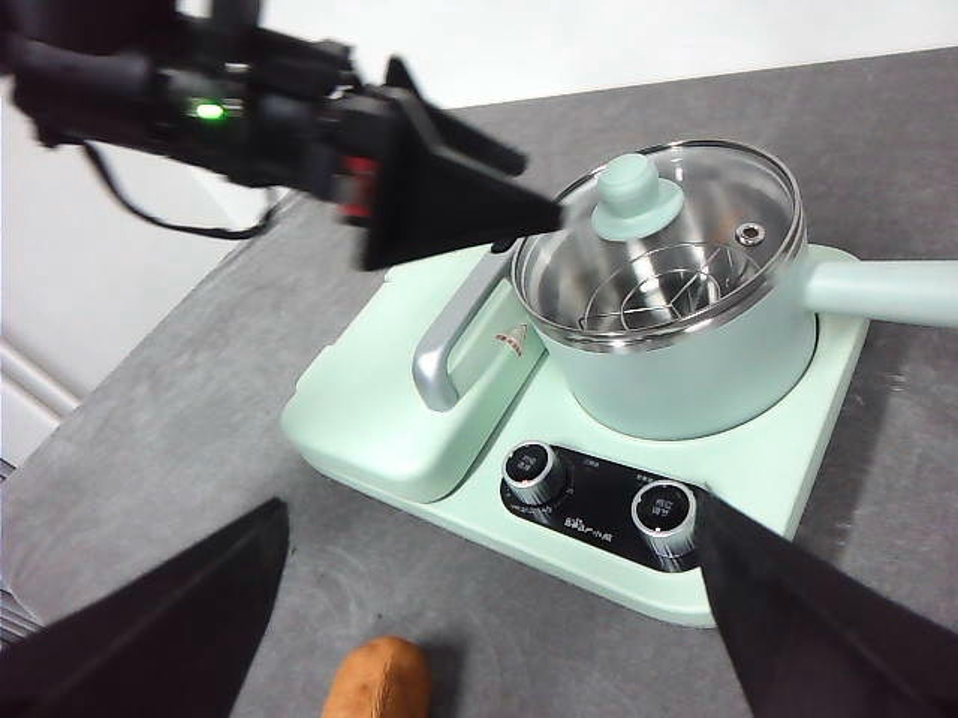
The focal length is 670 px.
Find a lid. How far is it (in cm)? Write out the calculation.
Location: (680, 232)
Endpoints: (520, 296), (797, 191)
Apparent span = √((797 - 520)² + (296 - 191)²) = 296 px
True span ≈ 15.2 cm
Distance from the camera = focal length × true span / apparent span = 670 × 15.2 / 296 = 34.4 cm
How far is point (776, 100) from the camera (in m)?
0.661
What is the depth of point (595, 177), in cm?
40.1
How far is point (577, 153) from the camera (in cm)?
75.4
